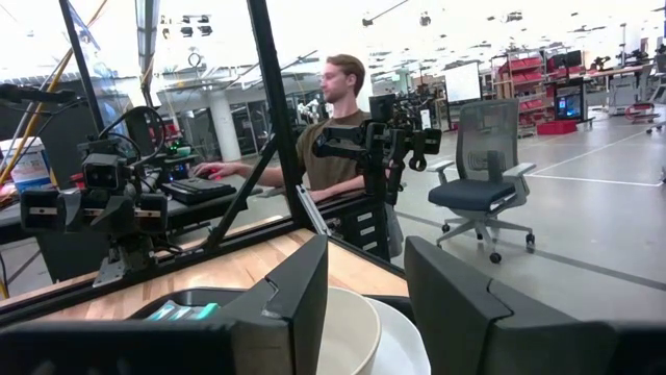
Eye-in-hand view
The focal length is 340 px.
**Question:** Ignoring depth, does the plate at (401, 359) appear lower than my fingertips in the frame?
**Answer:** Yes.

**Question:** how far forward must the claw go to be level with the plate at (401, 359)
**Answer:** Around 16.9cm.

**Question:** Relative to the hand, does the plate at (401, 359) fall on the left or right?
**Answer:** Right.

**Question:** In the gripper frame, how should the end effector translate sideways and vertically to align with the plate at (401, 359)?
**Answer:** 5.6cm to the right, then 22.7cm down.

